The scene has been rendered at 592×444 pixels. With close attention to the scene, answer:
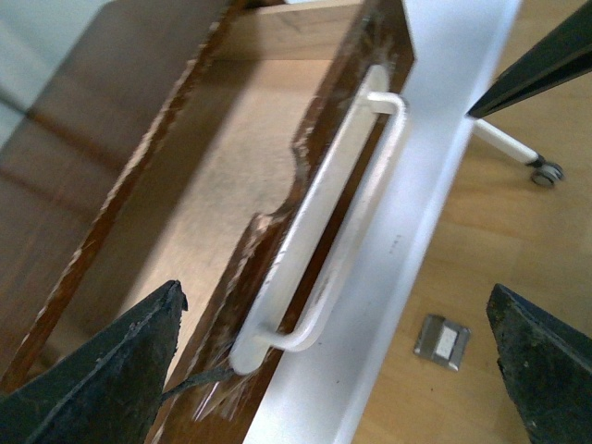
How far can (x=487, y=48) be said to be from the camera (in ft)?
1.351

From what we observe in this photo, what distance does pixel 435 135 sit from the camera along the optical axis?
391mm

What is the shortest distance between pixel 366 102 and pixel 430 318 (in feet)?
2.917

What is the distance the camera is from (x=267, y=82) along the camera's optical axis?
336mm

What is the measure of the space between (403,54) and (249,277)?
189 mm

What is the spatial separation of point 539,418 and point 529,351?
1.4cm

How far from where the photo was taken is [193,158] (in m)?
0.331

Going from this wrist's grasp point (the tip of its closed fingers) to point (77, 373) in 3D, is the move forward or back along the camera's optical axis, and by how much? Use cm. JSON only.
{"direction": "back", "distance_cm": 3.7}

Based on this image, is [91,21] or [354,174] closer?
[354,174]

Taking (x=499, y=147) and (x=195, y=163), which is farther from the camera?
(x=499, y=147)

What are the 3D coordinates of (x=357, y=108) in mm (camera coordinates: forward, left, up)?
(219, -37, 70)

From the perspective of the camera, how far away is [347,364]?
1.082 ft

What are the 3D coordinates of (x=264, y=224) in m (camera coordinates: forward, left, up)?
(0.188, 0.016, 0.001)

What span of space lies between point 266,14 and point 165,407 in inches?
11.20

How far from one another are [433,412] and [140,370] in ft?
3.306

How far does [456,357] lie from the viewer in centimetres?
92.8

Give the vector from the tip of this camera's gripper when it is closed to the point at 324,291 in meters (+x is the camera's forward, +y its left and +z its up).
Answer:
(0.094, -0.005, -0.016)

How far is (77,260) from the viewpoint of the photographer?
22.6 cm

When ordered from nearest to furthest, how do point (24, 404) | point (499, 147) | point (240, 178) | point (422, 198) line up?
point (24, 404) < point (240, 178) < point (422, 198) < point (499, 147)

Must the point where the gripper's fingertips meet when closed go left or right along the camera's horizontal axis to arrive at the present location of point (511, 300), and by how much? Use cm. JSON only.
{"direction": "right", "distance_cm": 4.2}

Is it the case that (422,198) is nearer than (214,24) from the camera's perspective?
No

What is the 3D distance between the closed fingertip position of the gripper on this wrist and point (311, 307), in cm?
9.6

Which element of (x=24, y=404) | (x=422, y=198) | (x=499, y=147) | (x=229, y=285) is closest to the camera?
(x=24, y=404)

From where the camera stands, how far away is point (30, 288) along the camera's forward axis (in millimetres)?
236

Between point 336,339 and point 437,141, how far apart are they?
0.747 ft

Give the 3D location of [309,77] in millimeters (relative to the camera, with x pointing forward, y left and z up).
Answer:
(314, -12, 128)

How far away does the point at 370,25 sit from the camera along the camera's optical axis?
0.718 feet
